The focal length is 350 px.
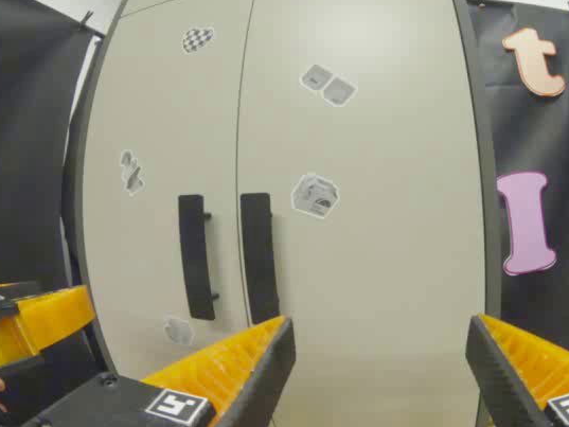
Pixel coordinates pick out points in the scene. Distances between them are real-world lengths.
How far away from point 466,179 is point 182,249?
0.298 metres

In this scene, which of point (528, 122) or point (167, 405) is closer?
point (167, 405)

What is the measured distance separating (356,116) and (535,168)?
2.280 ft

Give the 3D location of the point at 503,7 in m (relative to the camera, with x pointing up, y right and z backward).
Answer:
(0.783, 0.671, -0.745)

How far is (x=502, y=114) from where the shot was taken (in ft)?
2.420

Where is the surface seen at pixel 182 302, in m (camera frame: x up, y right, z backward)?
(-0.118, -0.126, -0.382)

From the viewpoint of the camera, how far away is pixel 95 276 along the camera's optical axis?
41.9cm

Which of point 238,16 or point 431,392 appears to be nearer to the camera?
point 431,392

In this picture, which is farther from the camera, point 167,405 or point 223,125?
point 223,125

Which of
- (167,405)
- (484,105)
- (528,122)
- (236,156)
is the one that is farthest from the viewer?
(528,122)

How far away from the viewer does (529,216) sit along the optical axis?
70.3cm

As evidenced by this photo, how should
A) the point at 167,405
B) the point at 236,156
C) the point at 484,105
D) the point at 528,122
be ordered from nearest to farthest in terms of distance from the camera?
the point at 167,405 < the point at 484,105 < the point at 236,156 < the point at 528,122

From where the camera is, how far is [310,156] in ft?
1.114

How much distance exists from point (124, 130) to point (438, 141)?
388mm

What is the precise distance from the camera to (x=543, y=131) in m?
0.697

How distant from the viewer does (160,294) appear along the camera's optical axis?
1.282 ft

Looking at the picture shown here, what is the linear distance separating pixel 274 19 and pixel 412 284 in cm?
38.5

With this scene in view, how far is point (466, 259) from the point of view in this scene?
0.292 metres

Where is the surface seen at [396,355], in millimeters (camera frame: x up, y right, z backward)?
(-171, 107, -312)

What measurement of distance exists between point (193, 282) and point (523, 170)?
835 millimetres

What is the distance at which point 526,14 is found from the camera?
0.715 m

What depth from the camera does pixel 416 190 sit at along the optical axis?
12.12 inches

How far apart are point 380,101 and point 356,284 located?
21.4 cm
